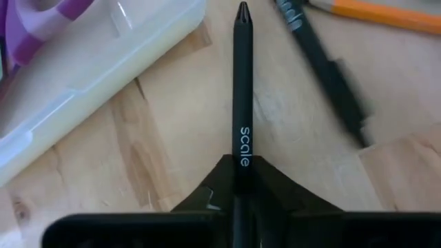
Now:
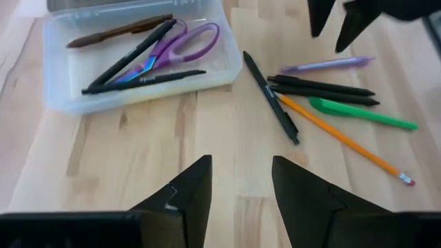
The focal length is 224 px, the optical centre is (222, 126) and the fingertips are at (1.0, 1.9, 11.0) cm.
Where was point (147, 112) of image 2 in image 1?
[59, 171]
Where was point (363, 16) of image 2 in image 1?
out of view
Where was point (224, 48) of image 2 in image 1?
out of view
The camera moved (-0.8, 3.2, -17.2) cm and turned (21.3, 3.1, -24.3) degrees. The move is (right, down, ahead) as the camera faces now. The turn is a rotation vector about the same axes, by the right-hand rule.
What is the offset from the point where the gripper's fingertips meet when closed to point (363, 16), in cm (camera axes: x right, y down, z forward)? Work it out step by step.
Same point in image 1: out of view, so can't triangulate
Depth by eye: about 22.5 cm
Right of the camera: about 14.4 cm
Down from the camera: about -11.3 cm
From the fingertips = (right, down, depth) - fingertips = (14.4, -11.3, 22.5) - (1.0, 1.9, 11.0) = (13.4, -13.2, 11.5) cm
Between the fingers? no
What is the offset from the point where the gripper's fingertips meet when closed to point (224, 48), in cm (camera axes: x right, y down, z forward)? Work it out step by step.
Same point in image 1: out of view, so can't triangulate
Depth by eye: about 28.6 cm
Right of the camera = (x - centre x) * depth / focal length = (224 - 222) * 28.6 / 224 = 0.3 cm
Down from the camera = (y - centre y) * depth / focal length = (48 - 126) * 28.6 / 224 = -10.0 cm
From the fingertips = (right, down, depth) - fingertips = (0.3, -10.0, 28.6) - (1.0, 1.9, 11.0) = (-0.7, -11.9, 17.6) cm
Between the fingers? no
